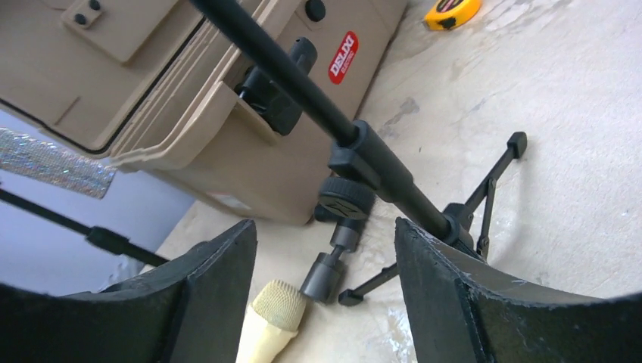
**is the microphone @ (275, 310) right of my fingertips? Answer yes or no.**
no

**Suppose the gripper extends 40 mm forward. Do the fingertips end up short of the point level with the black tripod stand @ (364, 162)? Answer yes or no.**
no

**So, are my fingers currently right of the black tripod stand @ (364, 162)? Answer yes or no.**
no

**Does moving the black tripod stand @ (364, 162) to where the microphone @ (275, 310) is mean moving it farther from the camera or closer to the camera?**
farther

